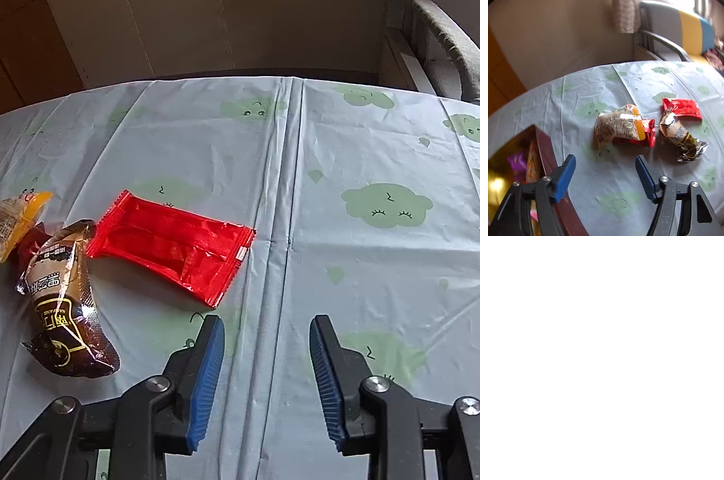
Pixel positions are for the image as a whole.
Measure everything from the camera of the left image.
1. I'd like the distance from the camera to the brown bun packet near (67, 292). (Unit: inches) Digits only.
7.3
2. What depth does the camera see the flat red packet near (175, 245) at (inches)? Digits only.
8.3
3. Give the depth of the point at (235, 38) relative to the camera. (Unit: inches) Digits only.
42.2
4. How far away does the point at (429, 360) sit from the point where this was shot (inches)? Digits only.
6.2
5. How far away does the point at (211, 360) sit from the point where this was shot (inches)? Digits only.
3.8
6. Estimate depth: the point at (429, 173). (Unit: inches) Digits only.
9.0
